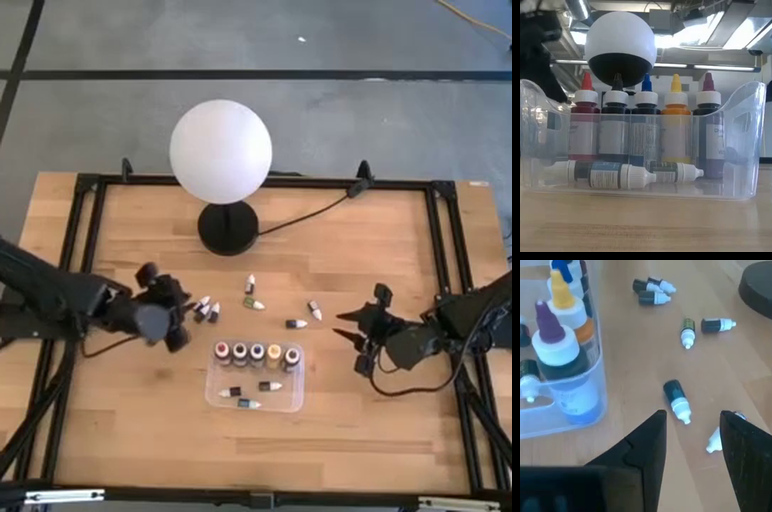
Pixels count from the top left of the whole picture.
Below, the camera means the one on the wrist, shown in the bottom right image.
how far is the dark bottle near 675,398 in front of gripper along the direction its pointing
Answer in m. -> 0.114 m
